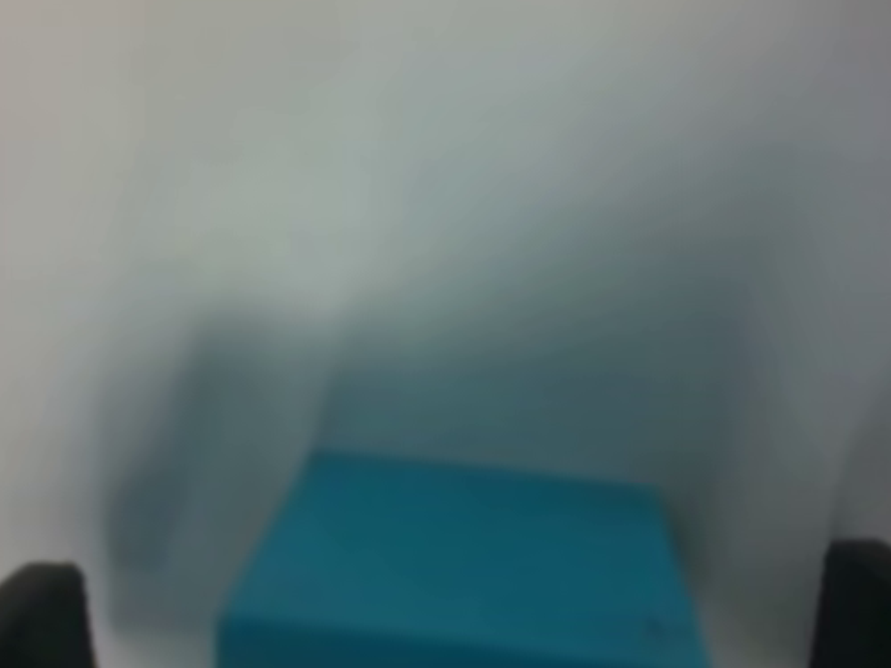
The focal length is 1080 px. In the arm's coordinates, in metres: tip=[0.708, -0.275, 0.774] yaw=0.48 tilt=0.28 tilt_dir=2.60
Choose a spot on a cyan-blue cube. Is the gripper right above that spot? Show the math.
Cyan-blue cube: at (465, 615)
Going straight down, the gripper lands at: (428, 611)
Gap right in the image ≈ 0.005 m
Gap up in the image ≈ 0.012 m
Image right, in the arm's axes = (cos(yaw), sin(yaw)) = (cos(0.48), sin(0.48)) = (0.887, 0.462)
Image up, in the arm's axes = (-sin(yaw), cos(yaw)) = (-0.462, 0.887)
Move = gap right · image right + gap up · image up = 0.005 · (0.887, 0.462) + 0.012 · (-0.462, 0.887) = (-0.001, 0.013) m
Target = tip + move = (0.708, -0.275) + (-0.001, 0.013) = (0.707, -0.262) m
Length of the move = √((-0.001)² + 0.013²) = 0.013 m
Lined up (within 0.02 m)? 0.013 < 0.02, so yes
